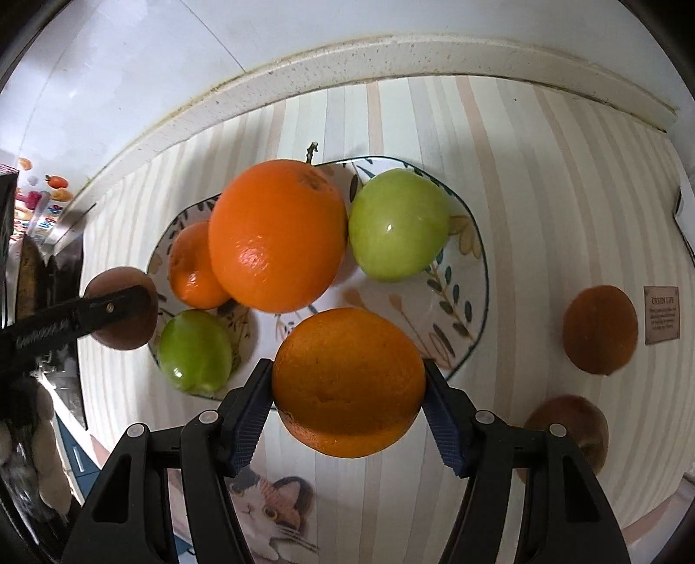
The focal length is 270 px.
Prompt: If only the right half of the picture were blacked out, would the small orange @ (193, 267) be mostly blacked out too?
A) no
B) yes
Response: A)

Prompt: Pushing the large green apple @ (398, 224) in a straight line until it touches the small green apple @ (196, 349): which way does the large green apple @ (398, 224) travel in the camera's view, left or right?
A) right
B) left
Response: B)

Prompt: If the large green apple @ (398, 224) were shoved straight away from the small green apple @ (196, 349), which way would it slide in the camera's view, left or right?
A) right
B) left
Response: A)

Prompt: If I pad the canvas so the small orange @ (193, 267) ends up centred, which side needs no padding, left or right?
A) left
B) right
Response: B)

